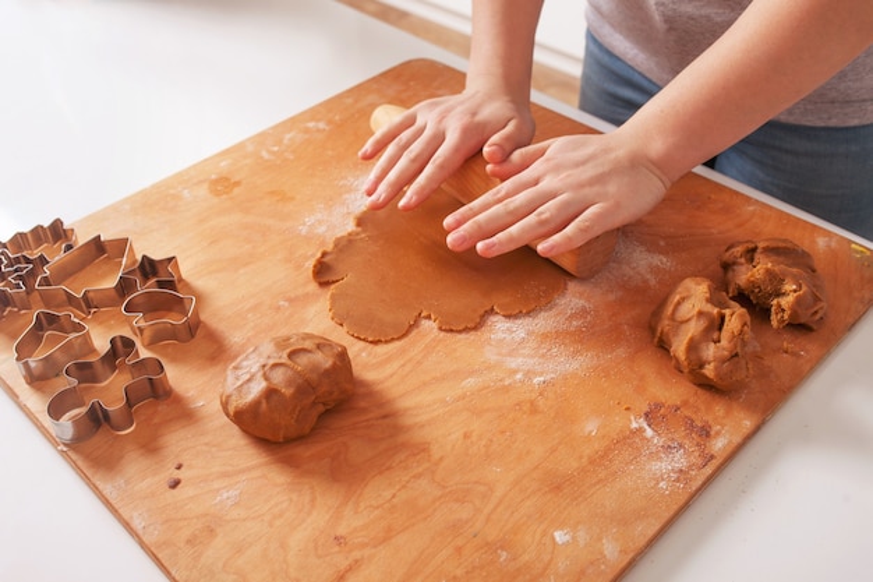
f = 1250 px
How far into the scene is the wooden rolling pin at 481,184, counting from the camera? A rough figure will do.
42 inches
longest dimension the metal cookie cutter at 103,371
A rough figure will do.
4 inches
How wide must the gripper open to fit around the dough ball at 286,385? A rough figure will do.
4 inches
